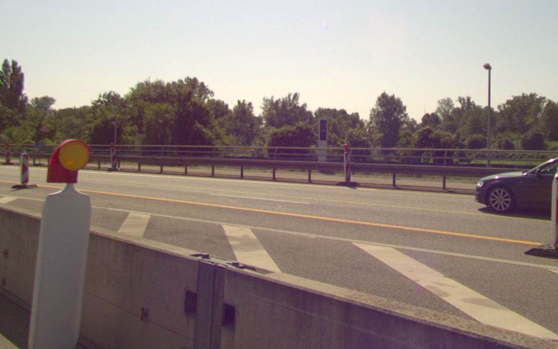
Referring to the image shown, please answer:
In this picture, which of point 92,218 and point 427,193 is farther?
point 427,193

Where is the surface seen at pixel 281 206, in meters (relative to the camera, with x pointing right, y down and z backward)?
(0.10, 0.80, -14.17)

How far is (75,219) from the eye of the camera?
1281 cm

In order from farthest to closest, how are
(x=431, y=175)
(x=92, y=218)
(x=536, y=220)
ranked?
(x=431, y=175) → (x=92, y=218) → (x=536, y=220)

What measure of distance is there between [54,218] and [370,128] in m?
17.8

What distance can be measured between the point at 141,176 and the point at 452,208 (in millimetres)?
17406

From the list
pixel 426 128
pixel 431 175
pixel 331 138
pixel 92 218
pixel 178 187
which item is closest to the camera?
pixel 92 218

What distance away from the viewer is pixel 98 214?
13.5 meters

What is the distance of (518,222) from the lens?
10945 millimetres

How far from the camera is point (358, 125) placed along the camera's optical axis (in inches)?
1029

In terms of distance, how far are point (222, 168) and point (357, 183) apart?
38.2 feet

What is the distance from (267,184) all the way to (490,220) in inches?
440

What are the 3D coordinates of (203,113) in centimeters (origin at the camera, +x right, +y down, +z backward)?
(-492, -394, -3622)

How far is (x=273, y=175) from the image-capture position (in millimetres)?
25478

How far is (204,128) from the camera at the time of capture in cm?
3736

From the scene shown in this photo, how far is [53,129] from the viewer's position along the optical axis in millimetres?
55258

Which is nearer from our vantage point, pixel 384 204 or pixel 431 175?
pixel 384 204

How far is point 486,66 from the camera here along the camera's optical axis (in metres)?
20.6

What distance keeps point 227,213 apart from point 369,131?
15094 millimetres

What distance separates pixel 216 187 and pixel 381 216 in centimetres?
899

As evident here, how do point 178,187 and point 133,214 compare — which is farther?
point 178,187

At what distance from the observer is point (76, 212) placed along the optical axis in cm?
1411

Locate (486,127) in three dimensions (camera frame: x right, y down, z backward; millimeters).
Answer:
(8316, -1793, -20682)
